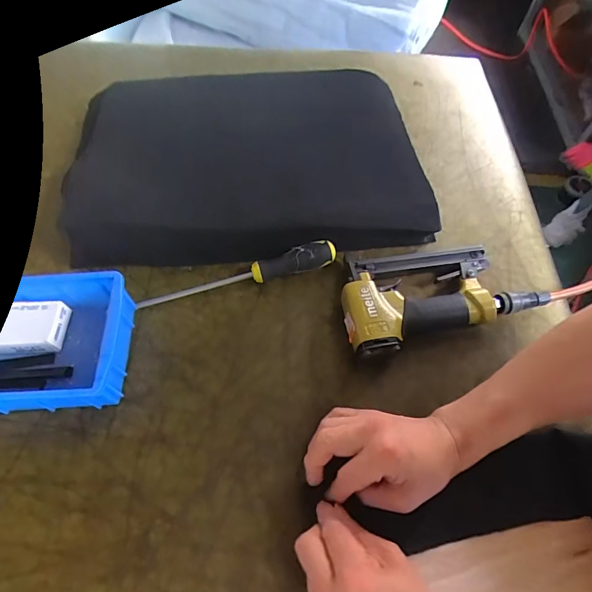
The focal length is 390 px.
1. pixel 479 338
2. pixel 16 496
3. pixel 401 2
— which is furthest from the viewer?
pixel 401 2

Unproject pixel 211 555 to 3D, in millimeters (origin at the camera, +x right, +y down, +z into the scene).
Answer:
(-77, 236, 354)

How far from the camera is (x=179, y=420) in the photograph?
0.408 metres

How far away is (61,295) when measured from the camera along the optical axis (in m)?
0.434

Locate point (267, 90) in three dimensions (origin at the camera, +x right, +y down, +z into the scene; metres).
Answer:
(-0.042, -0.296, 0.563)

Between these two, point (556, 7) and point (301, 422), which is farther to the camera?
point (556, 7)

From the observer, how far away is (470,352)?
453mm

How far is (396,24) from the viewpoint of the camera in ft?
4.355

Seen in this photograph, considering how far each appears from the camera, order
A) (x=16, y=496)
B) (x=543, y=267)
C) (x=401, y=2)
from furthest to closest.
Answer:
(x=401, y=2) → (x=543, y=267) → (x=16, y=496)

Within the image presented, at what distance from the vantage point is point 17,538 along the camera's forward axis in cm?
35.2

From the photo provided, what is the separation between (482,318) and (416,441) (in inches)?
7.34

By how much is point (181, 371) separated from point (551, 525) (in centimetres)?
39.2

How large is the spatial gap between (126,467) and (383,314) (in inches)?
12.16

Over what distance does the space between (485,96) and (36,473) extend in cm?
83.4

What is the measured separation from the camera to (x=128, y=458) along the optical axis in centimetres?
39.1

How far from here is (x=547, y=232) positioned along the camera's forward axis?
1530mm

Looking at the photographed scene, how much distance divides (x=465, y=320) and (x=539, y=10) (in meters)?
2.491

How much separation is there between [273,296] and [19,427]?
0.299 metres

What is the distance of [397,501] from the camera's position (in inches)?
13.25

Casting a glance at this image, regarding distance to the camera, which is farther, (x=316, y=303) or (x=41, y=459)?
(x=316, y=303)

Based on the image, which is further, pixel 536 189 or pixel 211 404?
pixel 536 189

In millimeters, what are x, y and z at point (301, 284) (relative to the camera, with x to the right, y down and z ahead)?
(7, -15, 502)

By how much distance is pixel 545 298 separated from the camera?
1.568 feet
